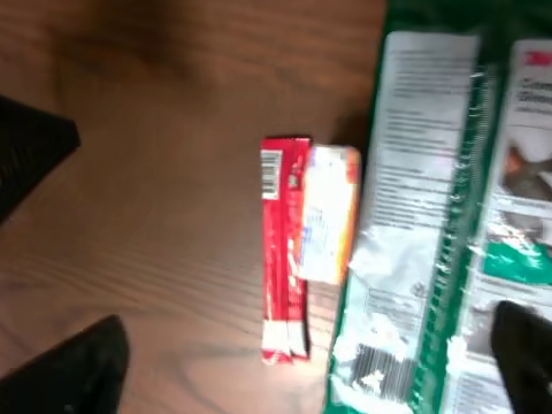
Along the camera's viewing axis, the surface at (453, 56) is 20 cm out.
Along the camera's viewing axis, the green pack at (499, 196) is 20 cm out.
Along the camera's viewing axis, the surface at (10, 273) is 34 cm out.
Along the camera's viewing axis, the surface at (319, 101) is 24 cm out.
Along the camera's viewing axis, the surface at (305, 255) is 24 cm out.
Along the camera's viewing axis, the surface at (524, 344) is 8 cm out.
